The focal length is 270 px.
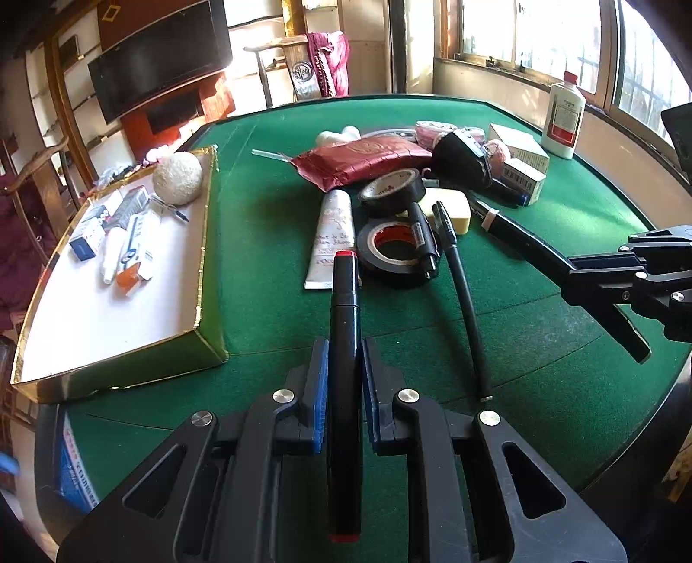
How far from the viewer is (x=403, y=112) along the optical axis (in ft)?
1.527

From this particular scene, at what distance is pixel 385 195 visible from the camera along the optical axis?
0.615ft

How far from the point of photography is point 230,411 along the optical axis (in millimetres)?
130

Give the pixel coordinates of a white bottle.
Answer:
(562, 116)

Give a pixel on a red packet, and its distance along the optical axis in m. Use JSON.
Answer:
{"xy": [368, 157], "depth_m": 0.235}

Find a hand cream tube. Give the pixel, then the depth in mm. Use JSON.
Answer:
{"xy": [330, 238], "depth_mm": 189}

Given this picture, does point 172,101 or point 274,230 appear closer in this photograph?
point 274,230

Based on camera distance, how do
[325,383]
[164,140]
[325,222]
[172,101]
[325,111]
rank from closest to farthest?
1. [325,383]
2. [325,222]
3. [325,111]
4. [172,101]
5. [164,140]

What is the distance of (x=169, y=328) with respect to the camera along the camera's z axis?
0.522 feet

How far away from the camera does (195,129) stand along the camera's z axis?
1740 millimetres

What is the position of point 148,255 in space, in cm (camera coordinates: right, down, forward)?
(-18.3, -2.7, 20.2)

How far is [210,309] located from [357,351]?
0.092 m

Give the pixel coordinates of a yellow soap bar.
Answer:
[450, 208]

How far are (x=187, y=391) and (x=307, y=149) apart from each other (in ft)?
1.122

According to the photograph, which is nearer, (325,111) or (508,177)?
(508,177)

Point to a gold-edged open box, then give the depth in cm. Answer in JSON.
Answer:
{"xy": [129, 269], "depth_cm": 17.8}

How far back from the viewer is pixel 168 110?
1.525 m

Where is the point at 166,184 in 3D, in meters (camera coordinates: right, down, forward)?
(-0.190, -0.107, 0.228)

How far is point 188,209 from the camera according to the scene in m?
0.257

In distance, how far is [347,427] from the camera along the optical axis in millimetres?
88

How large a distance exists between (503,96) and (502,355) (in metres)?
1.756

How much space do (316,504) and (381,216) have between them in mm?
191
